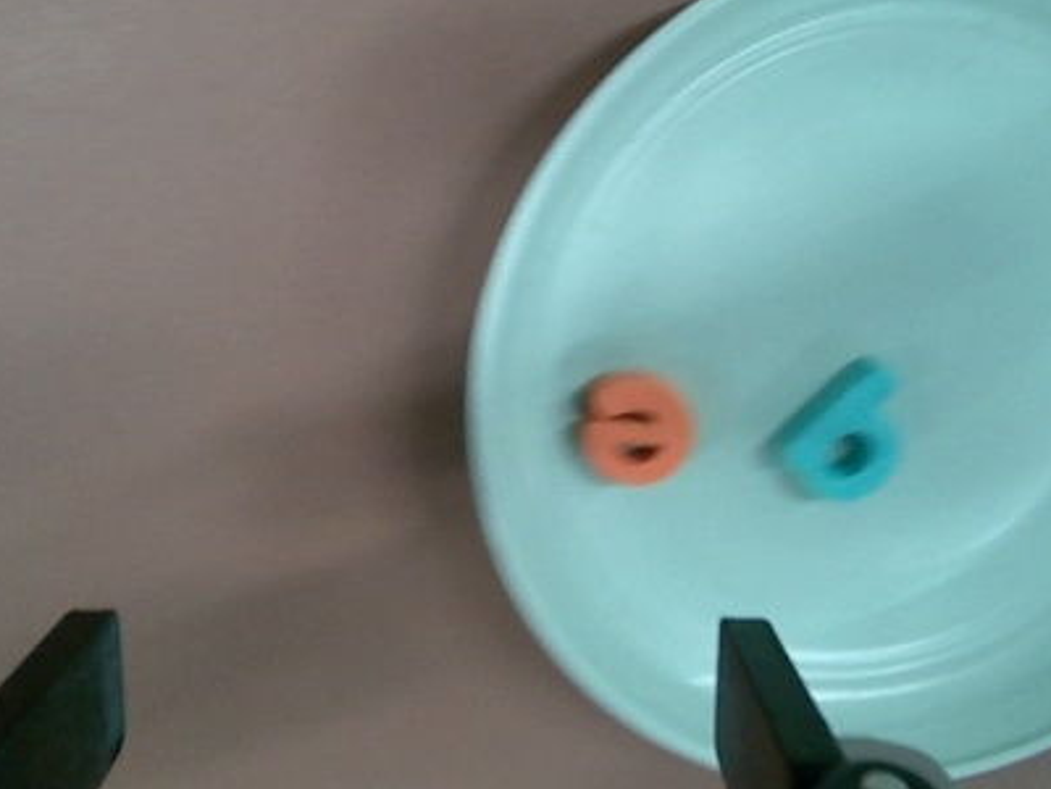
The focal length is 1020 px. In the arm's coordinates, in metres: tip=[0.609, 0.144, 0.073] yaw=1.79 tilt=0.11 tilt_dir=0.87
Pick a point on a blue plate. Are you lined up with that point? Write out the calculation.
Blue plate: pixel (981, 153)
Where the gripper would land: (424, 459)
Error right in the image ≈ 0.126 m
Error up in the image ≈ 0.070 m
Image right, in the arm's axes = (cos(yaw), sin(yaw)) = (cos(1.79), sin(1.79)) = (-0.217, 0.976)
Image up, in the arm's axes = (-sin(yaw), cos(yaw)) = (-0.976, -0.217)
Move = error right × image right + error up × image up = 0.126 × (-0.217, 0.976) + 0.070 × (-0.976, -0.217) = (-0.096, 0.108) m
Target = tip + move = (0.609, 0.144) + (-0.096, 0.108) = (0.513, 0.252) m
Length of the move = √((-0.096)² + 0.108²) = 0.144 m
Lined up (within 0.02 m)? 0.144 ≥ 0.02, so no
